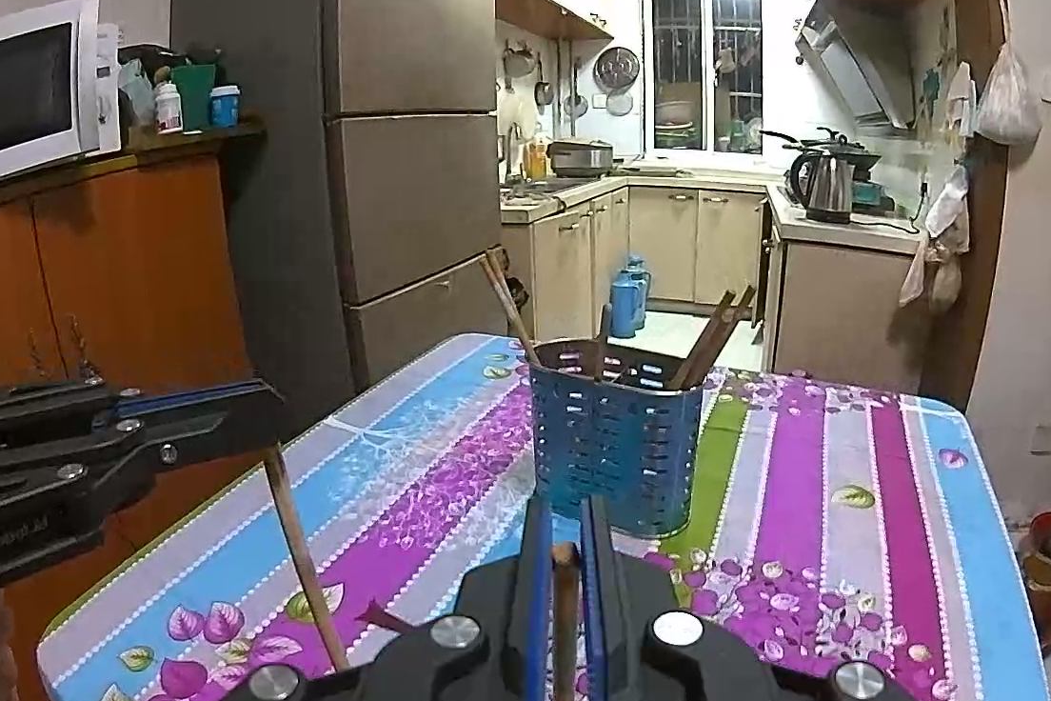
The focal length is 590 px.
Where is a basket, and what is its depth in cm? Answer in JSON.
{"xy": [619, 437], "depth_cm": 46.3}
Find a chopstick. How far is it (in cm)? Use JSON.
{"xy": [518, 326], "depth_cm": 48.1}
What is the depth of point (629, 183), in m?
3.13
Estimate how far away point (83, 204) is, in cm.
65.8
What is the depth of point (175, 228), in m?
0.85
